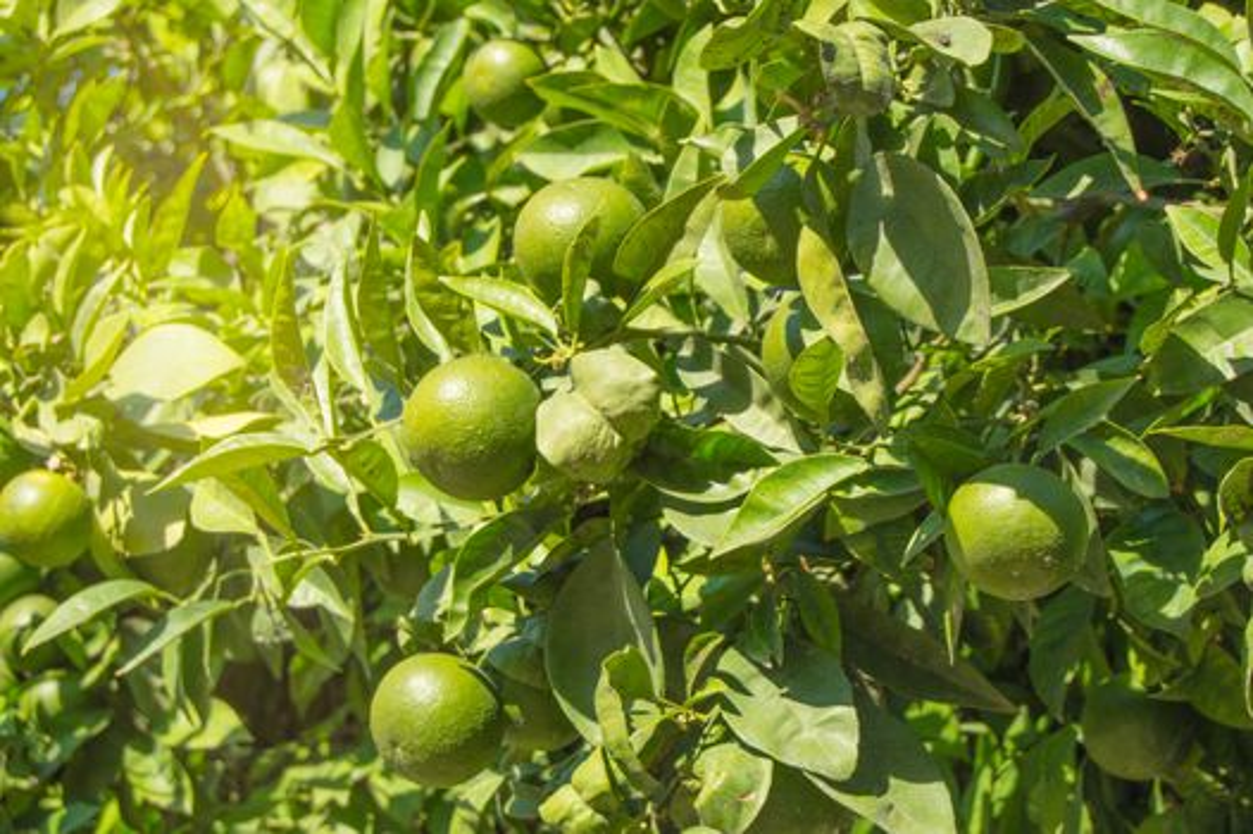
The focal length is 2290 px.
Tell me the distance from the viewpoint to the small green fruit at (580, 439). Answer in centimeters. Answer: 98.3 cm
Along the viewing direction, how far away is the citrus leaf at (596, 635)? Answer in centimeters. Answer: 106.1 cm
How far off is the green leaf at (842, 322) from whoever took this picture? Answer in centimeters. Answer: 97.6 cm
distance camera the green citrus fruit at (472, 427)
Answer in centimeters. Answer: 100.8 cm
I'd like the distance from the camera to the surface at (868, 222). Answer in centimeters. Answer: 100.2 cm
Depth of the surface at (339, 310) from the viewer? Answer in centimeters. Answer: 114.0 cm
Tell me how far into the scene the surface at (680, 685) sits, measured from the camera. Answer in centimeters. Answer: 109.3 cm
